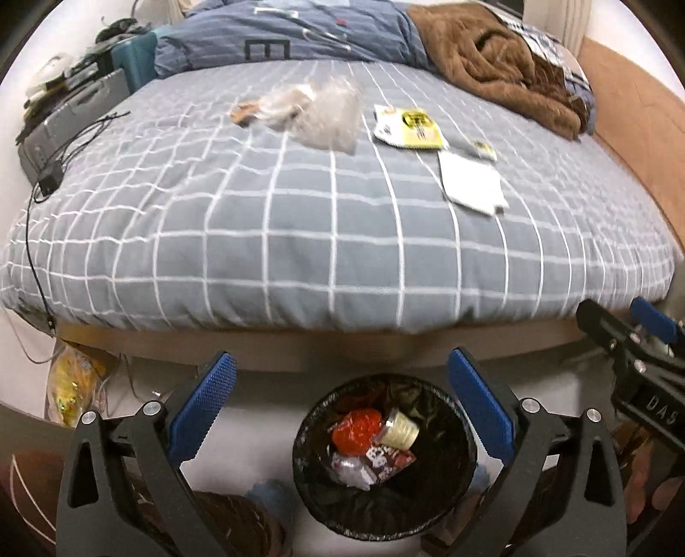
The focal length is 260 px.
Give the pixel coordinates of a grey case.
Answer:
(73, 124)

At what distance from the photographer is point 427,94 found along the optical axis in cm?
43.8

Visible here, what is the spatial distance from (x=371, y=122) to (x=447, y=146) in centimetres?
10.4

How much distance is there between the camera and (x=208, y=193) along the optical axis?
195 millimetres

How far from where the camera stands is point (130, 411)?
20.32 inches

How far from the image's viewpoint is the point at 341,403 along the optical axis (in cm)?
39.4

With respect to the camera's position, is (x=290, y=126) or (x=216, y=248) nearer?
(x=216, y=248)

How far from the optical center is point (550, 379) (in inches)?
24.30

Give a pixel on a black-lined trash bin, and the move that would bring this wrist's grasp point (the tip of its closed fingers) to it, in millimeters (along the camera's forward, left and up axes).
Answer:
[465, 446], offset (198, -201, -229)

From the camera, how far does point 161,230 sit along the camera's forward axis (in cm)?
18.1

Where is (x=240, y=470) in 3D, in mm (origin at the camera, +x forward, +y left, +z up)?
(481, 240, -454)

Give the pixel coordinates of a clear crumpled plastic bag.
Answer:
(317, 114)

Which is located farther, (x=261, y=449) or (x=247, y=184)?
(x=261, y=449)

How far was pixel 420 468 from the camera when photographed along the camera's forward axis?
0.42 m

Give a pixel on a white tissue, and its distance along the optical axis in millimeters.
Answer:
(473, 182), 218 millimeters

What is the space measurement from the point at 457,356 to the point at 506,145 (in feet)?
1.31

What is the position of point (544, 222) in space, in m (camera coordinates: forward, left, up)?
(0.209, -0.213, 0.062)

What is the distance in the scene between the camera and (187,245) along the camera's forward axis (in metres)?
0.18

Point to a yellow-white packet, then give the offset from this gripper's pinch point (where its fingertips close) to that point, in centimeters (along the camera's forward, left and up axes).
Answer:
(409, 127), offset (16.0, -9.0, 23.4)

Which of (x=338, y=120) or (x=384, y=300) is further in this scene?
(x=338, y=120)

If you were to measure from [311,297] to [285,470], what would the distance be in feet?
1.77

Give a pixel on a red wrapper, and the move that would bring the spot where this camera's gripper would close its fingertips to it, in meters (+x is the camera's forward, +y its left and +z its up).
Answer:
(358, 435), offset (0.305, -0.034, -0.254)

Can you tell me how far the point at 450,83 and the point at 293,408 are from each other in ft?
3.36
